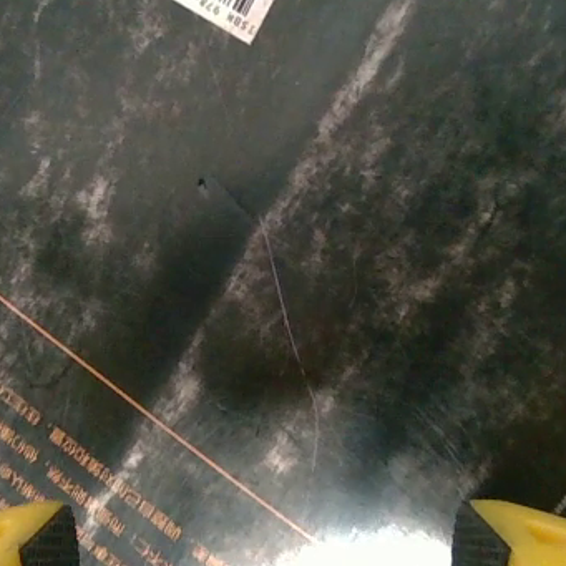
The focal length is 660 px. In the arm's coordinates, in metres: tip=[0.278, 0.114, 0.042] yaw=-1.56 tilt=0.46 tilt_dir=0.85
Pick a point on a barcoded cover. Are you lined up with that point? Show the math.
Barcoded cover: pixel (289, 292)
Where the gripper would land: (304, 481)
Gap right in the image ≈ -0.003 m
Gap up in the image ≈ 0.033 m
Image right, in the arm's axes = (cos(yaw), sin(yaw)) = (cos(-1.56), sin(-1.56)) = (0.011, -1.000)
Image up, in the arm's axes = (-sin(yaw), cos(yaw)) = (1.000, 0.011)
Move = gap right × image right + gap up × image up = -0.003 × (0.011, -1.000) + 0.033 × (1.000, 0.011) = (0.033, 0.003) m
Target = tip + move = (0.278, 0.114) + (0.033, 0.003) = (0.311, 0.117) m
Distance to move = √(0.033² + 0.003²) = 0.033 m
Lined up (within 0.02 m)? 0.033 ≥ 0.02, so no
